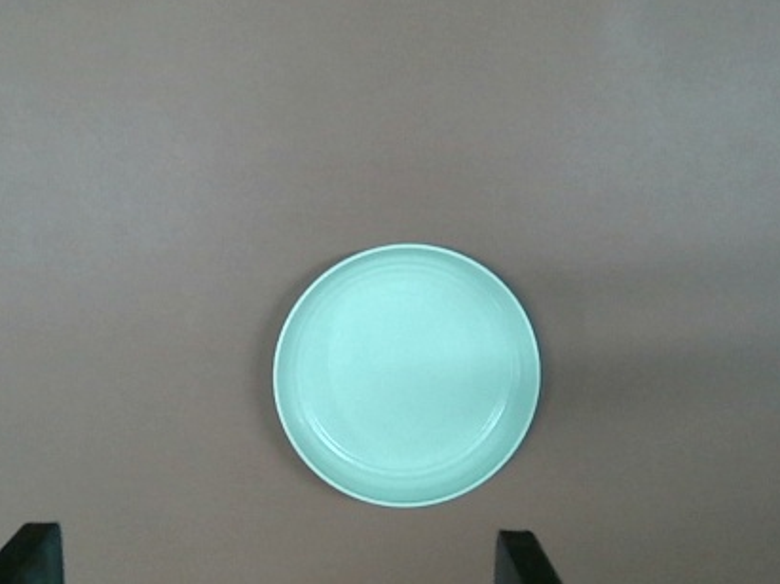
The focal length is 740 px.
In this image, is the pale mint green plate narrower than 15 cm? Write 1 for yes and 0 for no. Answer: 0
How far away from the viewer does the pale mint green plate sit? Answer in centimetres. Answer: 57
